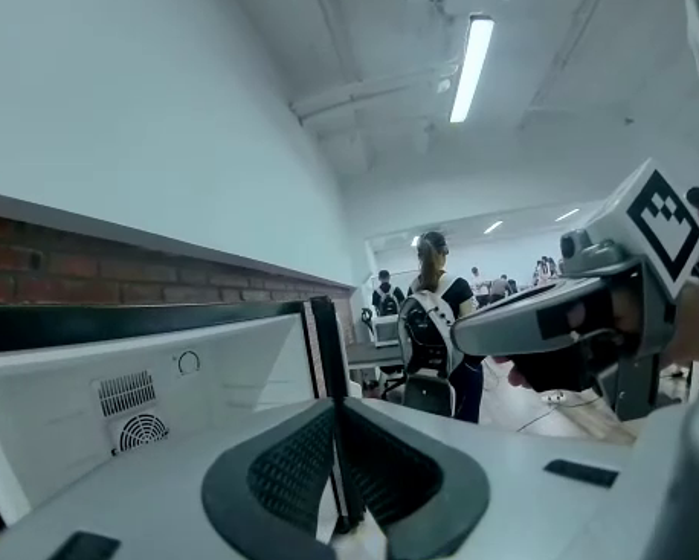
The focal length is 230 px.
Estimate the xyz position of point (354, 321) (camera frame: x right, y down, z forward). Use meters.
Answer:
(0.073, 0.552, 3.048)

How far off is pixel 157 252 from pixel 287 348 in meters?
0.485

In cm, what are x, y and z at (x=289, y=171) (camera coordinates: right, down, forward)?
(-35.8, -66.0, 130.3)

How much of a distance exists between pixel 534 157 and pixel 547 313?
4086 mm

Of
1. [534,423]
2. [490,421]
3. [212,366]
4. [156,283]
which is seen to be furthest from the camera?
[490,421]

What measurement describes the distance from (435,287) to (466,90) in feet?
6.003

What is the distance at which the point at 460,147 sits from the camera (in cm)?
289.3

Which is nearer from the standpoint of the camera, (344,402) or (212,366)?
(344,402)

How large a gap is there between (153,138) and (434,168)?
130.01 inches

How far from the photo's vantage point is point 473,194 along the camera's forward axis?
2.904m

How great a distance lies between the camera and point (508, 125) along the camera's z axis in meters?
2.565

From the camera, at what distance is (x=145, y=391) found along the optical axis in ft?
0.810

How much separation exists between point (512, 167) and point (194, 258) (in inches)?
151.54

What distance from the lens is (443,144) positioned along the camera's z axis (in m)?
2.936

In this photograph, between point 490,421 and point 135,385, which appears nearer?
point 135,385

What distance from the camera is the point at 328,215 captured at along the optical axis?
2.176 metres

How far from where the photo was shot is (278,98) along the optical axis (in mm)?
1273

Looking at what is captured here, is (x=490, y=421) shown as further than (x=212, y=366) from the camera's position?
Yes

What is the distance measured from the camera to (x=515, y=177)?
277.6cm

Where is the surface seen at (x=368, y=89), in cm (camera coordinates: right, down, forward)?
(16.2, -146.7, 149.9)

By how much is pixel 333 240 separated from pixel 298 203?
85.7 centimetres

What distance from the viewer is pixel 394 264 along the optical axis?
4.147m

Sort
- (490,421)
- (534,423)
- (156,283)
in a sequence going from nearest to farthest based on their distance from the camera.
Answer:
1. (156,283)
2. (534,423)
3. (490,421)
